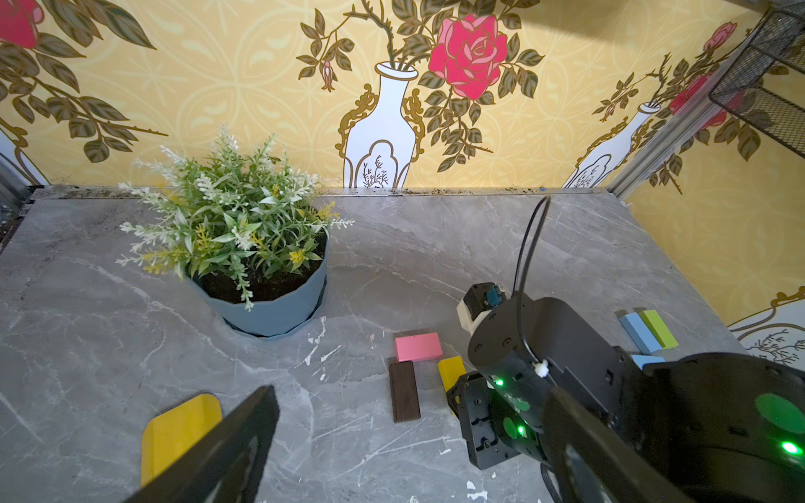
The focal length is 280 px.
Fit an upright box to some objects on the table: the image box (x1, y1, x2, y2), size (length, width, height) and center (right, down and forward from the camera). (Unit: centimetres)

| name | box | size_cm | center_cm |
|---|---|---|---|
| potted plant | [117, 128, 353, 337] | [13.9, 13.3, 20.9] | [-15.2, 1.2, 29.0] |

